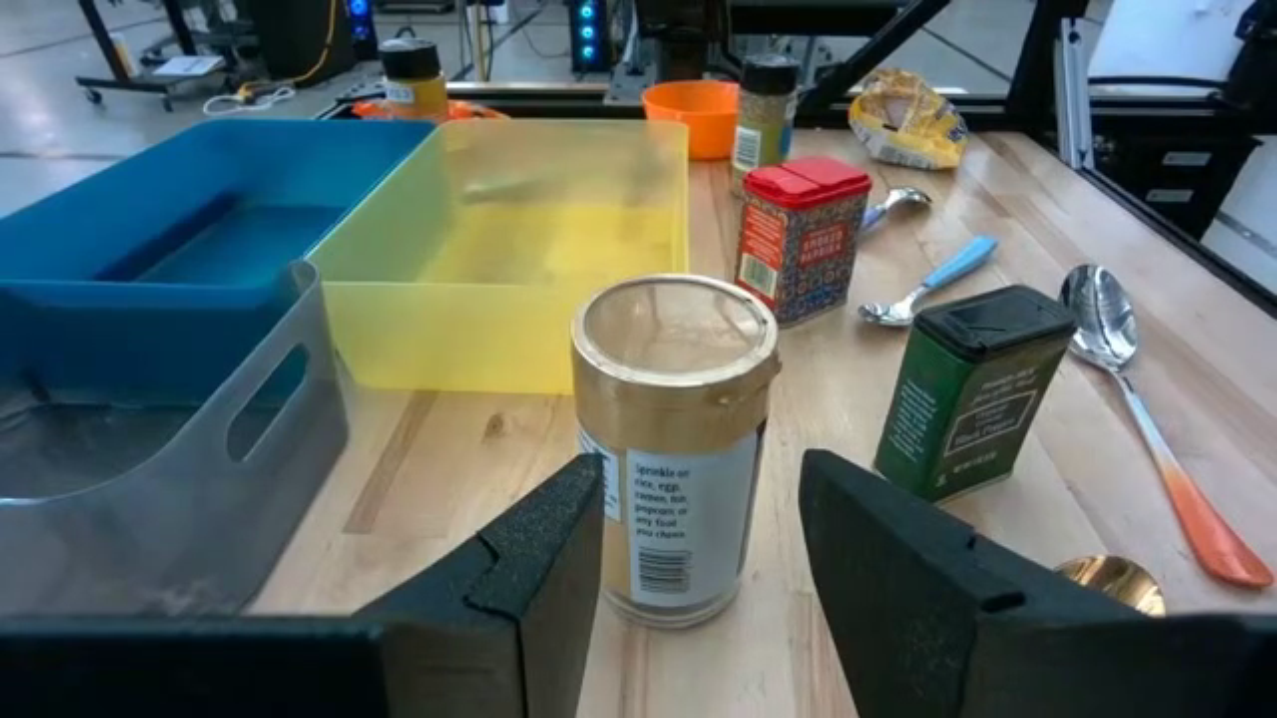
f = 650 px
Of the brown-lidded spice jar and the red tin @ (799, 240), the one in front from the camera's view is the brown-lidded spice jar.
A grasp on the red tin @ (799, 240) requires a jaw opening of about seven centimetres.
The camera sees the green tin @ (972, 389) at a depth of twenty-four centimetres.
